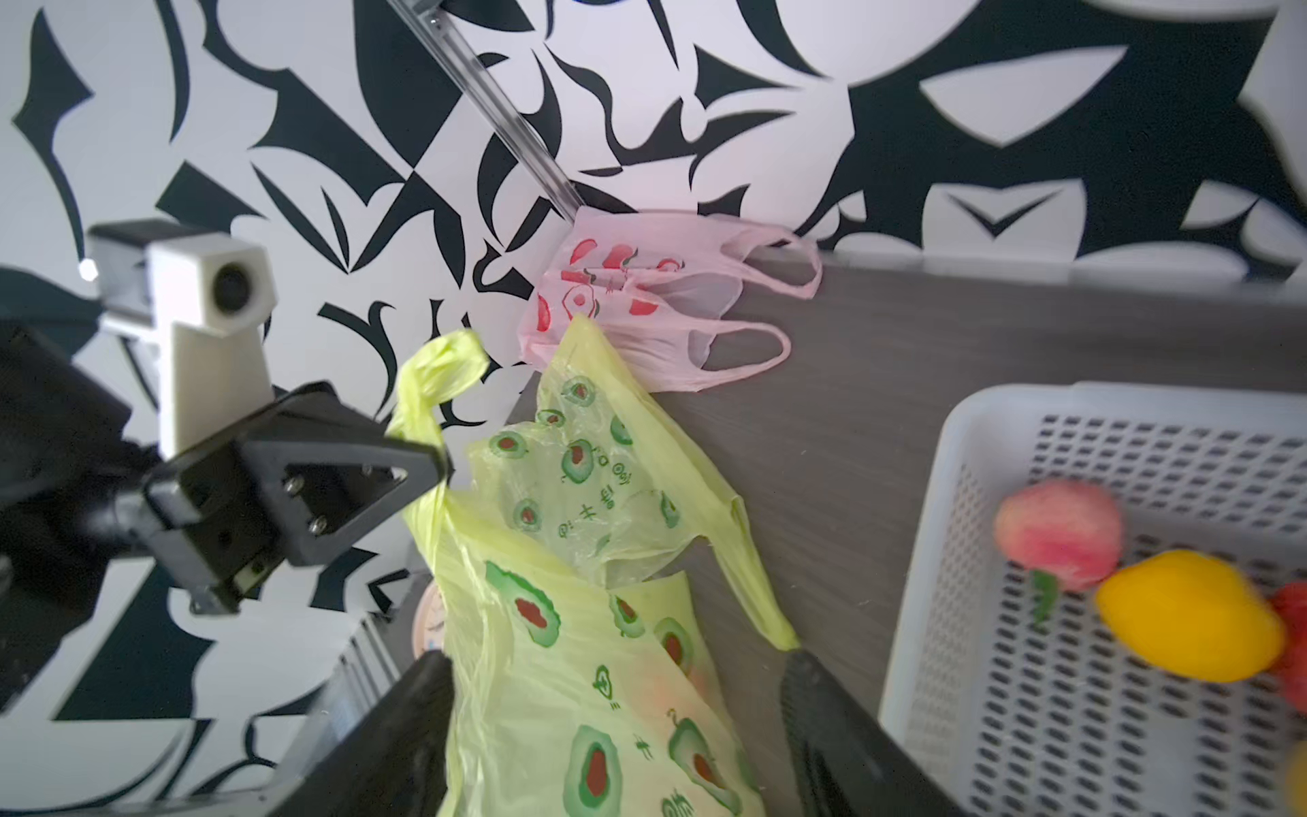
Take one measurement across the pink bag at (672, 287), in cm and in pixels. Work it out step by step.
True size ≈ 23.7 cm
Opposite edges: (653, 391), (687, 213)
Size in the image = √((687 − 653)² + (391 − 213)²) = 181 px
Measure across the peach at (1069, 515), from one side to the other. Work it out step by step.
True size ≈ 6.1 cm
Opposite edges: (1038, 570), (1088, 484)
Size in the image = √((1088 − 1038)² + (570 − 484)²) = 99 px
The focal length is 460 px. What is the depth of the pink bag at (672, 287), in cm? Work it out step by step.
Distance from the camera = focal length × true size / size in the image = 460 × 23.7 / 181 = 60.2 cm
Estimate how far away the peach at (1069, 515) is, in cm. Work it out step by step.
Distance from the camera = focal length × true size / size in the image = 460 × 6.1 / 99 = 28.3 cm
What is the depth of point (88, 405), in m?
0.20
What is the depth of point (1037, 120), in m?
0.34
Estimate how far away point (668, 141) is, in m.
0.57
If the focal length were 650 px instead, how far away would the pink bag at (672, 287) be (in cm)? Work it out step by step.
Distance from the camera = focal length × true size / size in the image = 650 × 23.7 / 181 = 85.1 cm
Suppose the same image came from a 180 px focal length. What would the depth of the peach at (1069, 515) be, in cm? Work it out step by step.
Distance from the camera = focal length × true size / size in the image = 180 × 6.1 / 99 = 11.1 cm
